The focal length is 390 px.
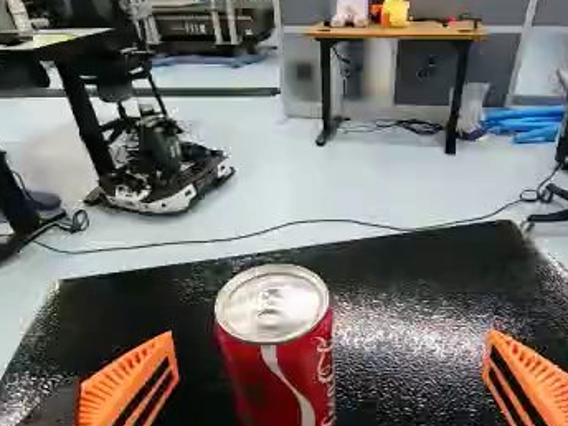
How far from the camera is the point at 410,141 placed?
2790mm

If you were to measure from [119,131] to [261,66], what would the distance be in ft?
8.219

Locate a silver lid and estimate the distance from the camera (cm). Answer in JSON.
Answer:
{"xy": [273, 306], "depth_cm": 18.1}

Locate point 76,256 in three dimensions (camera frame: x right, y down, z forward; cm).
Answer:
(-91.7, 20.4, 185.0)

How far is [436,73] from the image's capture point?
2.799 m

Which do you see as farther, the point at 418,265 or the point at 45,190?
the point at 45,190

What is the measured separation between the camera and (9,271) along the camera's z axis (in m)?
1.794

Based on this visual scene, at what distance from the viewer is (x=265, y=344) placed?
0.162 meters

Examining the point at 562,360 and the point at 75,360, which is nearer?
the point at 562,360

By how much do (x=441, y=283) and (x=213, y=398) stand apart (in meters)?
0.212

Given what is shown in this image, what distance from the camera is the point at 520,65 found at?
105.94 inches

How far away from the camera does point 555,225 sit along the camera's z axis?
1.764 meters

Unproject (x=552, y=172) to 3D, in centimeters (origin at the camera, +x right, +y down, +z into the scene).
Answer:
(159.8, -24.4, 222.4)

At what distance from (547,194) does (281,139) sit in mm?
1751

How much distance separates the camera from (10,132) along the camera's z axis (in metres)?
3.478

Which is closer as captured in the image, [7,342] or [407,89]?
[7,342]

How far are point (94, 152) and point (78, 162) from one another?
27.92 inches

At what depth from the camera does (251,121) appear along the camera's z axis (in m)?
3.325
